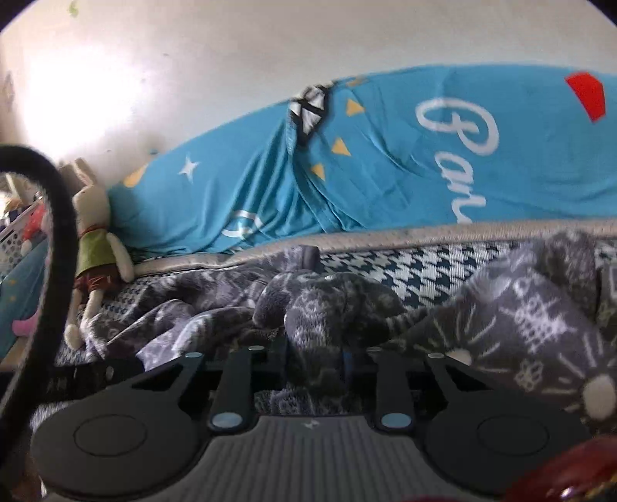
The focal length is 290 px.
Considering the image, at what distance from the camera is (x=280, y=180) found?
33.0 cm

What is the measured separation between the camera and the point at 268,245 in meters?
0.353

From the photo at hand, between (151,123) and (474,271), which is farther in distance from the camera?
(151,123)

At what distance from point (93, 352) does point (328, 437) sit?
0.974 ft

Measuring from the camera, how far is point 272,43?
0.308 metres

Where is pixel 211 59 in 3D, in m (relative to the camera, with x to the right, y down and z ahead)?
(-0.152, -0.322, 0.342)

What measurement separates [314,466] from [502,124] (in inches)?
12.05

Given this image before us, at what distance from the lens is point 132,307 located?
0.282 metres

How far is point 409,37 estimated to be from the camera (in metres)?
0.254

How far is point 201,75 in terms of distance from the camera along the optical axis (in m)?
0.364

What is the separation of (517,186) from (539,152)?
46mm

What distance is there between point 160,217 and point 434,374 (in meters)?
0.485

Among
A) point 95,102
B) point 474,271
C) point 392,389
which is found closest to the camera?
point 392,389

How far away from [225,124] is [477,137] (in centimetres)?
32.1

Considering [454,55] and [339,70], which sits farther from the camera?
[339,70]

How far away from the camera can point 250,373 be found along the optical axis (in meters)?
0.077

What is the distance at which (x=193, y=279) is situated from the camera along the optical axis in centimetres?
28.8

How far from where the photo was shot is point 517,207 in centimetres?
23.2

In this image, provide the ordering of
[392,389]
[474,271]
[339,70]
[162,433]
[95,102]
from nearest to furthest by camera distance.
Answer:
[162,433] < [392,389] < [474,271] < [339,70] < [95,102]

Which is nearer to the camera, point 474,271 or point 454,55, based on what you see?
point 474,271

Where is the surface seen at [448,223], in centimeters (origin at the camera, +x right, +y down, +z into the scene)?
(14.4, -4.5, 27.2)

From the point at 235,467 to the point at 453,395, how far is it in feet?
0.177

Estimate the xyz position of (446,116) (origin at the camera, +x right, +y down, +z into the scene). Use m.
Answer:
(0.134, -0.147, 0.231)
